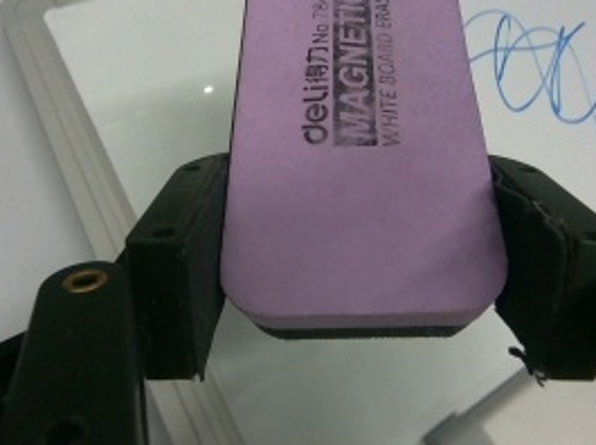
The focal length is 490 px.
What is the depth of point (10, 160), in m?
0.185
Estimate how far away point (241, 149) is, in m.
0.092
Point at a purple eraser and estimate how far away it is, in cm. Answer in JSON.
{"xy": [363, 243], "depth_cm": 8.4}
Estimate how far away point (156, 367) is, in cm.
7.5
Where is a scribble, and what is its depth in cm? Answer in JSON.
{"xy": [527, 52], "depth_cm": 25.8}
